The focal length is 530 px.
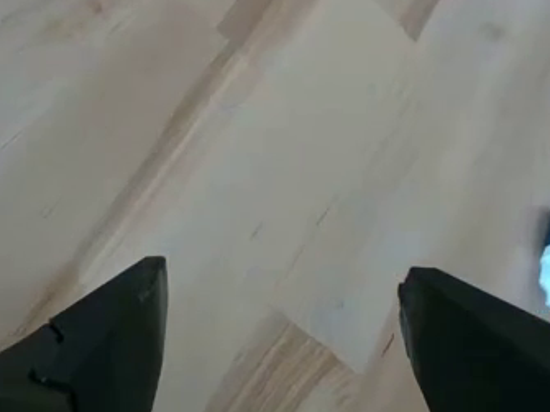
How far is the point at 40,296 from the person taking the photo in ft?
0.45

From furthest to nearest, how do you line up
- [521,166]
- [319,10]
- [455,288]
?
[521,166] > [319,10] > [455,288]

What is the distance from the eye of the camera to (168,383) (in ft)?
0.50

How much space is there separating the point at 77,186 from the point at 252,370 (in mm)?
76

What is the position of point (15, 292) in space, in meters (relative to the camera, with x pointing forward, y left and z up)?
(0.135, 0.068, -0.023)

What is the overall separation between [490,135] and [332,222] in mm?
96

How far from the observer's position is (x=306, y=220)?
18.3 centimetres

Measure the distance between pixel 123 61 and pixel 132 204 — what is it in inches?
1.75

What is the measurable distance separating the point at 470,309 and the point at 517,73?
0.20 metres

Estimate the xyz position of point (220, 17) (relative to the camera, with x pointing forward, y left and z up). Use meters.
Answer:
(0.179, 0.019, 0.065)

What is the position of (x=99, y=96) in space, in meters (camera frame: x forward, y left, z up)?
(0.154, 0.052, 0.033)

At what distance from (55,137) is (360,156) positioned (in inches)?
4.24

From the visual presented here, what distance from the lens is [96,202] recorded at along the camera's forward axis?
14.9 cm

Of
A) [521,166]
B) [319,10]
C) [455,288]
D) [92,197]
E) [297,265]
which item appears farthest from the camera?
[521,166]

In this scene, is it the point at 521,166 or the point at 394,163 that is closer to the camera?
the point at 394,163

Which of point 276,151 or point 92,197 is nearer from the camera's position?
point 92,197

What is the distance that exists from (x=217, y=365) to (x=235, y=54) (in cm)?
10.1

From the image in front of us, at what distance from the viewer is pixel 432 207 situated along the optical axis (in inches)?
8.39

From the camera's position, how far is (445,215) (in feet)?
0.71

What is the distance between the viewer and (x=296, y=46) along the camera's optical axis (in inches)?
7.59

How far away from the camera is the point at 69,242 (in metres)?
0.14

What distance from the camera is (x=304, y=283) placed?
0.18 metres

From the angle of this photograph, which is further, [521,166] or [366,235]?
[521,166]
